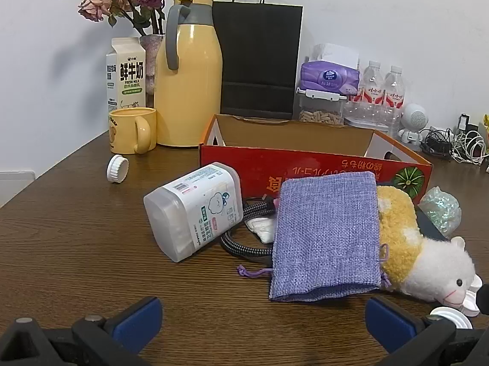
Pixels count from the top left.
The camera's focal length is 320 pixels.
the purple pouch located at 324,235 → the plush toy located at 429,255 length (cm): 9.4
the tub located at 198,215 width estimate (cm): 9.0
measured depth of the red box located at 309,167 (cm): 40.3
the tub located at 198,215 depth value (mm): 273
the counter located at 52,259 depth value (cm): 26.9
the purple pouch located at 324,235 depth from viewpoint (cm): 26.3
